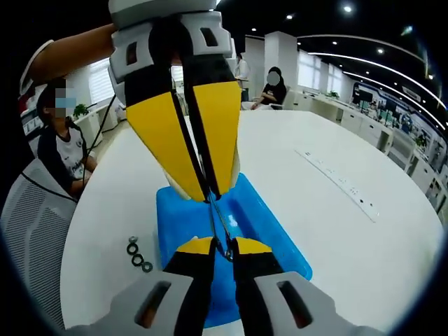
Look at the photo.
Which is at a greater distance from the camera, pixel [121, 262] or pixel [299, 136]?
pixel [299, 136]

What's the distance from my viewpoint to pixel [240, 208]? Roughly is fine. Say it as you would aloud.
twenty-one centimetres

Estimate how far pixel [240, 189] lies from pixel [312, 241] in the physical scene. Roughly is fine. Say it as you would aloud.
thirteen centimetres

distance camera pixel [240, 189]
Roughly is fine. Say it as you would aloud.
twenty-one centimetres

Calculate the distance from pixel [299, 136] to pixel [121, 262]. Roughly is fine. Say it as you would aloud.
fifty-seven centimetres

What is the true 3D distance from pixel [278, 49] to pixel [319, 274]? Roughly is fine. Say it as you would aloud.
four hundred forty-six centimetres

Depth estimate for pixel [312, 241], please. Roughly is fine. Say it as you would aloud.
seventeen centimetres

